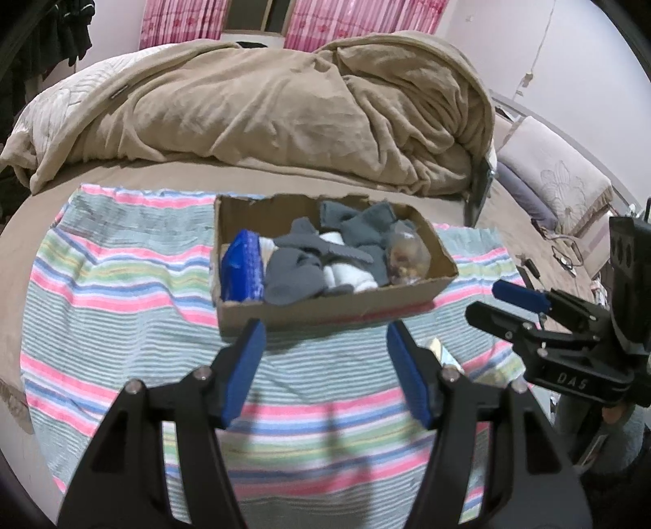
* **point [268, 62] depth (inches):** 18.6
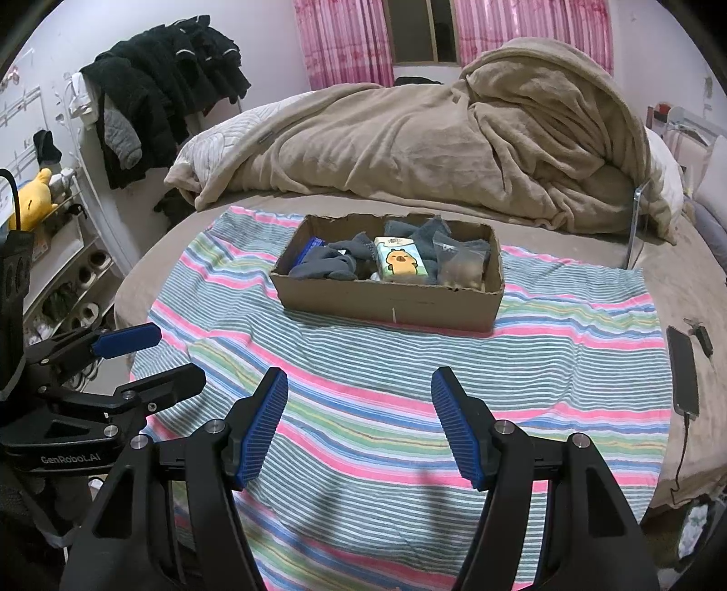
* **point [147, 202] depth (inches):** 53.4
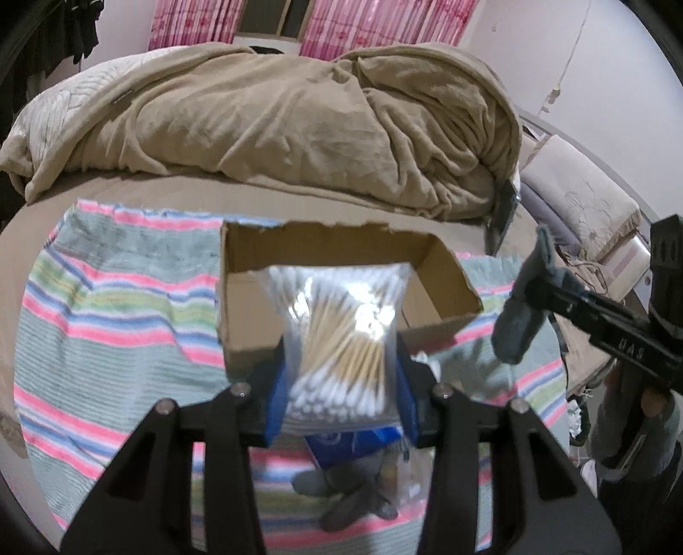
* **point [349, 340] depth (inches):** 4.2
